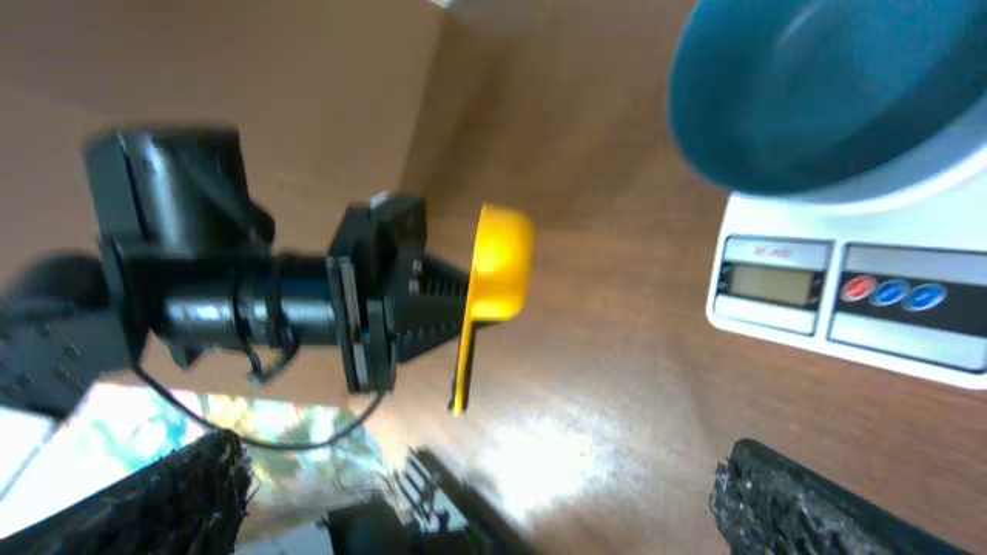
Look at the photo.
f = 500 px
Q1. Suppose the display gets bumped rightward in the photo. Does that move it toward the centre?
A1. no

Q2. Which side should I shove the white scale @ (848, 279) from, left or right, so it slides out of the frame across the more distant side edge?
A2. right

Q3. Scanning the image from left to right, would you reach the display before or after the gripper?
A3. after

